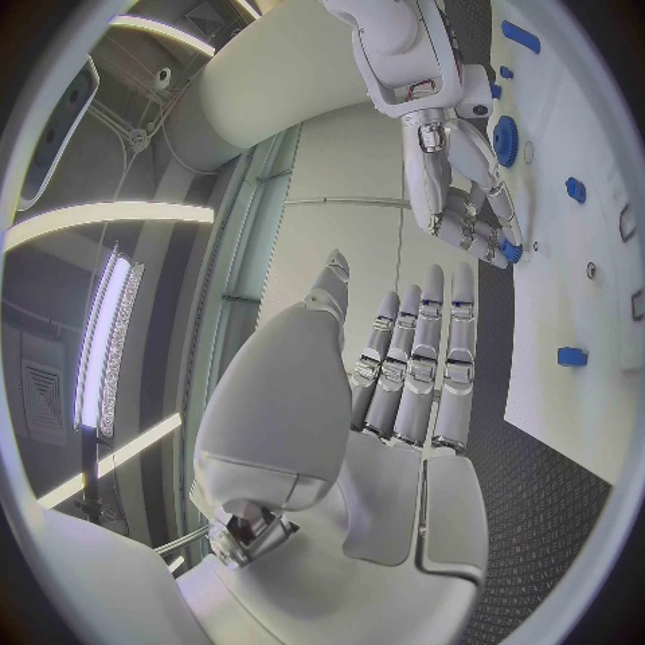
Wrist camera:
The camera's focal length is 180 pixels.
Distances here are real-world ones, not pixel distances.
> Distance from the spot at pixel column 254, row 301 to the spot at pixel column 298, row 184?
2.8 ft
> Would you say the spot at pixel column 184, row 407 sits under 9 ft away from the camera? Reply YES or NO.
YES
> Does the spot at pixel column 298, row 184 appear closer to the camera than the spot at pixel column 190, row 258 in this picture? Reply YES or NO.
YES
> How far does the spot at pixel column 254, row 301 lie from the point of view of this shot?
5.0 ft
